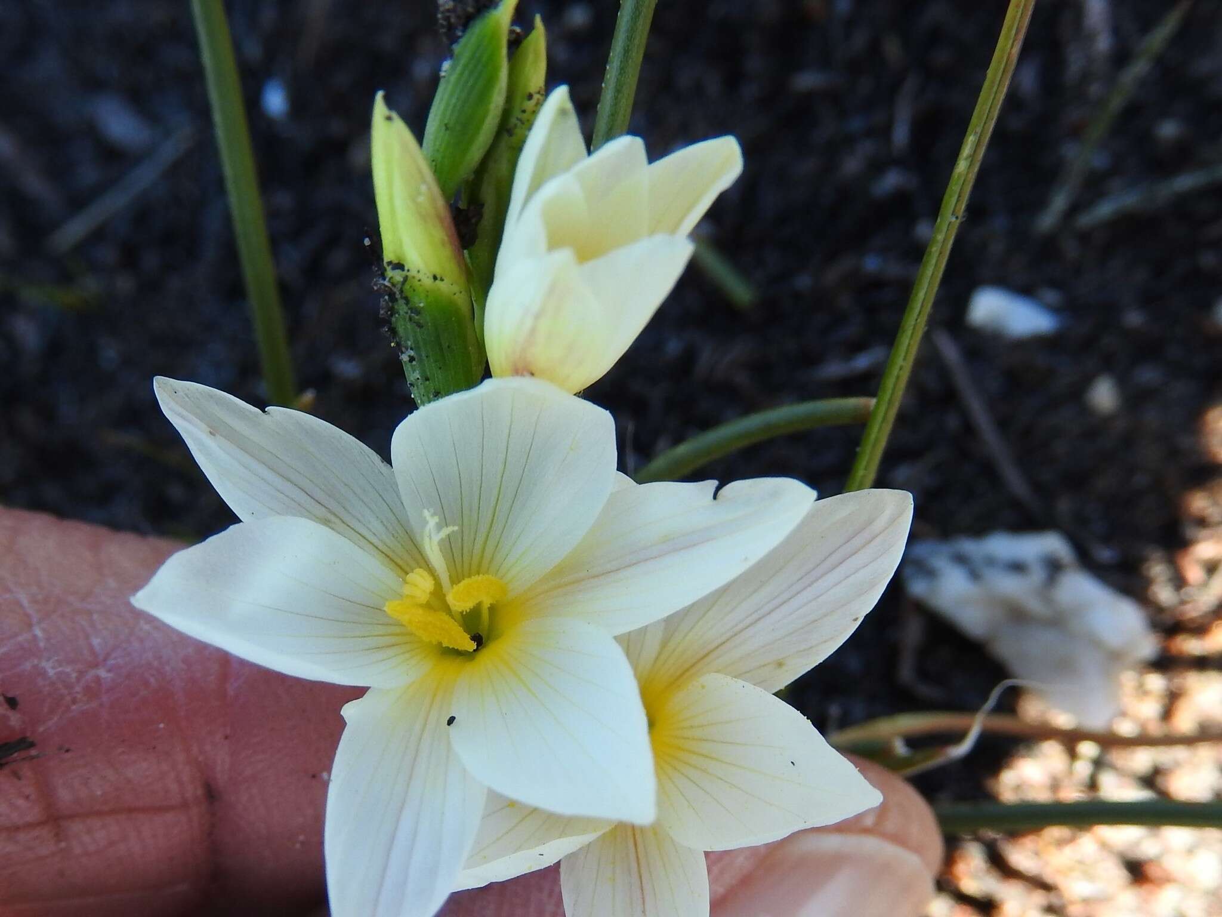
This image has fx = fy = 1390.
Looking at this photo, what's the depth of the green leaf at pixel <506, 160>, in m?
Somewhere near 0.079 metres.
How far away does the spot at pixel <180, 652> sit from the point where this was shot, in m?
Roughly 0.107 metres.
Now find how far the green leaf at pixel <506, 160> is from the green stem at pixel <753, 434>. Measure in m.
It comes to 0.026 metres.
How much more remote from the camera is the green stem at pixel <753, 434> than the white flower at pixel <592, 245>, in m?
0.021 metres farther.
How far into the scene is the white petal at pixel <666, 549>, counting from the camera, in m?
0.076 metres from the camera.
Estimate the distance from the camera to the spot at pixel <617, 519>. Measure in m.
Roughly 0.078 metres from the viewpoint.
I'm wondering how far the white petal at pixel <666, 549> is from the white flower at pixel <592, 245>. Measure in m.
Roughly 0.017 metres in a straight line.
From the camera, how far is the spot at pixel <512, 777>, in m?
Maybe 0.073 metres.
